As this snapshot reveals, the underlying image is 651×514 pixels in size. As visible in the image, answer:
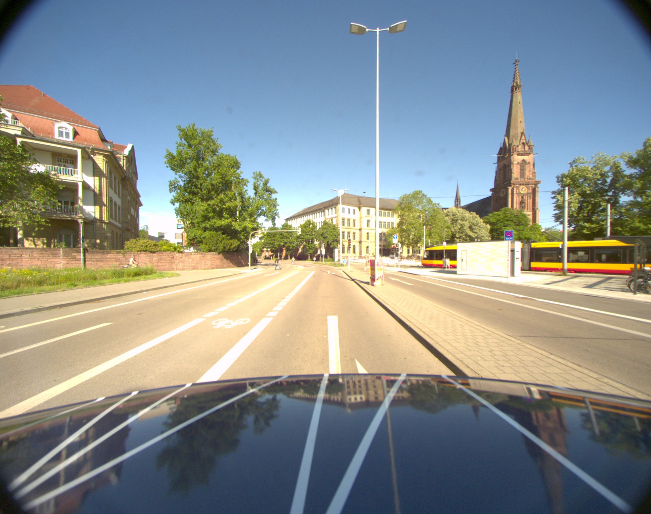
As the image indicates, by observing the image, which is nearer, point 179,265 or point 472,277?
point 472,277

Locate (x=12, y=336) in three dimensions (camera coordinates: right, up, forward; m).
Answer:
(-7.42, -1.82, 5.41)

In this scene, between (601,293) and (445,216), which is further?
(445,216)

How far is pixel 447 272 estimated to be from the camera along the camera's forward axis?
915 inches

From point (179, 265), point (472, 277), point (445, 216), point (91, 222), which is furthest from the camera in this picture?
point (445, 216)

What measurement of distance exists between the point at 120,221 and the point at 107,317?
140 feet

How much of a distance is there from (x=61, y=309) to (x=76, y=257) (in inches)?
680

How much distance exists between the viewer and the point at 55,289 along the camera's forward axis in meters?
11.0

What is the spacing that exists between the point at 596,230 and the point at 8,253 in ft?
251

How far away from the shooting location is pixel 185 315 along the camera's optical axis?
701cm

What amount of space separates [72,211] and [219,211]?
1556 centimetres

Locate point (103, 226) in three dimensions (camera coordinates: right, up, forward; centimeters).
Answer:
(-2917, 434, 2982)

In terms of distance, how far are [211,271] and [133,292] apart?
15801 millimetres

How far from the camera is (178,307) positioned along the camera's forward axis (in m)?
8.29

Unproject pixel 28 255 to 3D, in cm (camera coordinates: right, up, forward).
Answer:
(-2369, 34, 1815)

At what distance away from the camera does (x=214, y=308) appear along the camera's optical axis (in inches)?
310

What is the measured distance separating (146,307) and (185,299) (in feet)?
5.10

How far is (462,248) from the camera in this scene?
1978 centimetres

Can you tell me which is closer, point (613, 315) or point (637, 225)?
point (613, 315)

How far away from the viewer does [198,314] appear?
717 cm

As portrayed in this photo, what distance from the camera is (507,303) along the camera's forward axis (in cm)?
840

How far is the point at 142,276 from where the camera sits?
17.1 m

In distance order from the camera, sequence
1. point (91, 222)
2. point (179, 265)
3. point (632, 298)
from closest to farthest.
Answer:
point (632, 298), point (179, 265), point (91, 222)
